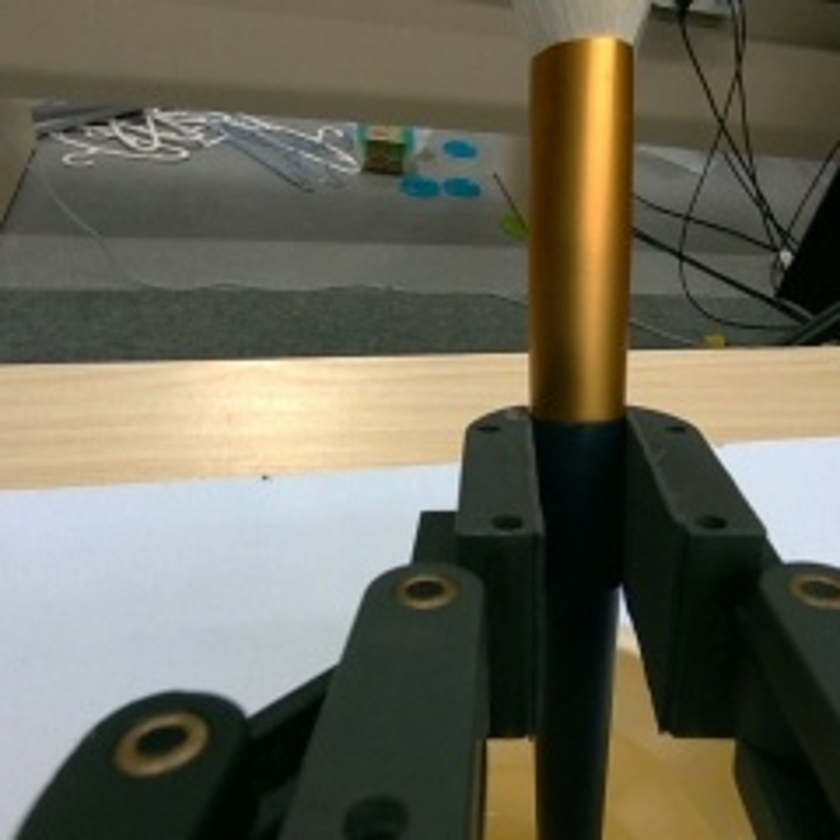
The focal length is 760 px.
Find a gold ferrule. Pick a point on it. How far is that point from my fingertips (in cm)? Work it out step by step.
Where the fingertips would meet: pixel (579, 470), depth ≈ 11.4 cm
Gold ferrule: pixel (579, 68), depth ≈ 8.4 cm
Ahead = object depth - fingertip depth = 8.4 - 11.4 = -3.0 cm
Right of the fingertips ≈ -0.2 cm
Down from the fingertips ≈ -4.6 cm
Total distance = sqrt(ahead^2 + right^2 + down^2) = sqrt((-3.0)^2 + (-0.2)^2 + (-4.6)^2) = 5.5 cm
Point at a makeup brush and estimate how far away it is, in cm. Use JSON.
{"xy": [579, 386], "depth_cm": 8.9}
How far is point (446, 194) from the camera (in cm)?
202.9
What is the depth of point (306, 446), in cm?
33.9
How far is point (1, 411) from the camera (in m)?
0.321
